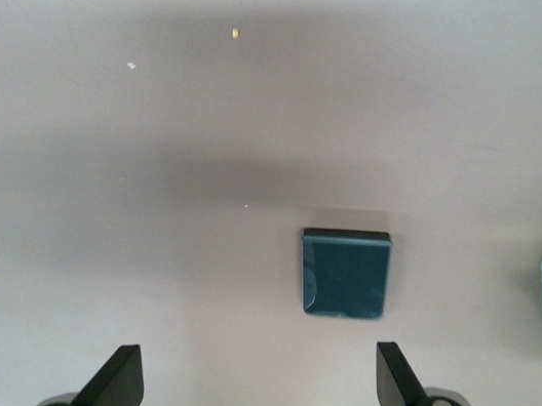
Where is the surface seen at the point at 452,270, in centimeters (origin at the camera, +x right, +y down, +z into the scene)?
(15.1, 5.6, 32.4)

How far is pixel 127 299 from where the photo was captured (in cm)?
41.1

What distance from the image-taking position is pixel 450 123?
0.271 m

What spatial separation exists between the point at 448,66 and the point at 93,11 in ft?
0.808

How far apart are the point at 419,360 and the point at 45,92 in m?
0.406

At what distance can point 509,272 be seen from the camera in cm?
31.4

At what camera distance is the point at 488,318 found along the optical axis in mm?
339

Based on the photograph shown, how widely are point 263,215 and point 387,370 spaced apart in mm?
215

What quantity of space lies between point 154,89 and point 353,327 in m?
0.272

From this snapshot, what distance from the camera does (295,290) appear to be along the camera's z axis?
14.40 inches

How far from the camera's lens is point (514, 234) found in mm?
299

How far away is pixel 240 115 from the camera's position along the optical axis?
0.977ft

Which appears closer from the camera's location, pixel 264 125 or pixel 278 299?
pixel 264 125

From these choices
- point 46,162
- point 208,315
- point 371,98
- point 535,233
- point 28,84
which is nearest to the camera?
point 371,98

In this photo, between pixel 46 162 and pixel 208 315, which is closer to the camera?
pixel 46 162

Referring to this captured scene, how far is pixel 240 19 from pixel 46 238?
283 mm

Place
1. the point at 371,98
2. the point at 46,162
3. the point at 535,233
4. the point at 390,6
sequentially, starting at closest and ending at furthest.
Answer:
the point at 390,6, the point at 371,98, the point at 535,233, the point at 46,162

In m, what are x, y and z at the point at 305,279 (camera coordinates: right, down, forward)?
(0.030, 0.066, 0.341)

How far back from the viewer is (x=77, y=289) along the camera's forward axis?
0.418 metres

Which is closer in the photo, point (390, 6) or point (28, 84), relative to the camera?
point (390, 6)

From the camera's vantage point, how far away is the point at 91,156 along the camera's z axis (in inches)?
13.36

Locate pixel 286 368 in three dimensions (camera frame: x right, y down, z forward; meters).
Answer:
(0.017, 0.174, 0.415)

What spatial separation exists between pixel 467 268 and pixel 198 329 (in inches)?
10.45
